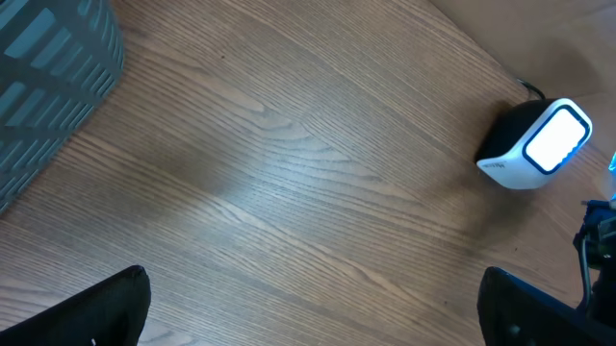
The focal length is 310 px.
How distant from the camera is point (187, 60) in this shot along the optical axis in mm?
349

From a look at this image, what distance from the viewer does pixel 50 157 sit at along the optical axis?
11.95 inches

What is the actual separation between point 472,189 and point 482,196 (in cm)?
2.5

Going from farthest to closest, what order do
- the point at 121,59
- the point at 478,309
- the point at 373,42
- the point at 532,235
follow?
the point at 532,235 → the point at 373,42 → the point at 121,59 → the point at 478,309

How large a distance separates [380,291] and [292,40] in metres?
0.361

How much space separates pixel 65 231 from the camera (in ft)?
1.059

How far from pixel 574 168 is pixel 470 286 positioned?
0.297 metres

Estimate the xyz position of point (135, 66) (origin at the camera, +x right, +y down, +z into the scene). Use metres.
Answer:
(-0.188, -0.115, 0.333)

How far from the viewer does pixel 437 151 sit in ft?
1.517

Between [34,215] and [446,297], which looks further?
[446,297]

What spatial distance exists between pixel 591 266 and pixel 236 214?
0.408m

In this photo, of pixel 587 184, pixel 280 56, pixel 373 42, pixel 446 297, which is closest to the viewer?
pixel 280 56

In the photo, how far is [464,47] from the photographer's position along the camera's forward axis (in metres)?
0.466

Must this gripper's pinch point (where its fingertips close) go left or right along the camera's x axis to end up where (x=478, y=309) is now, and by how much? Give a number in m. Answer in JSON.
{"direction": "right", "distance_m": 0.048}

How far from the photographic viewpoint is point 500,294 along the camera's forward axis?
0.260 ft

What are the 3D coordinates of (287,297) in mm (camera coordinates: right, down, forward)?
(-30, 160, 403)

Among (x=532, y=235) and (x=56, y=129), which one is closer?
(x=56, y=129)

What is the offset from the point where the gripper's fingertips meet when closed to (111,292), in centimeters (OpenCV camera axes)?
(-4.9, -0.4, -1.7)

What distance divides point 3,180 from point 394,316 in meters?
0.468

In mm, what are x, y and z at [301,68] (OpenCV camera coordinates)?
(-11, -132, 390)

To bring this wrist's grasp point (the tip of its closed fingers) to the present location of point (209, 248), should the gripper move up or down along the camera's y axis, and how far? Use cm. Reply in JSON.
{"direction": "down", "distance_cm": 5.5}

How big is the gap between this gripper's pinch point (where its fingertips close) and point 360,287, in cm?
37.1

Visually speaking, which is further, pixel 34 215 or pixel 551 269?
pixel 551 269

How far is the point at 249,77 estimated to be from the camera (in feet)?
1.217

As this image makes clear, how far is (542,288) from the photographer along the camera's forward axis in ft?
1.812

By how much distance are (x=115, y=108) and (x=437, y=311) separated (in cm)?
51.7

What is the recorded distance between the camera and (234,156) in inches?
14.63
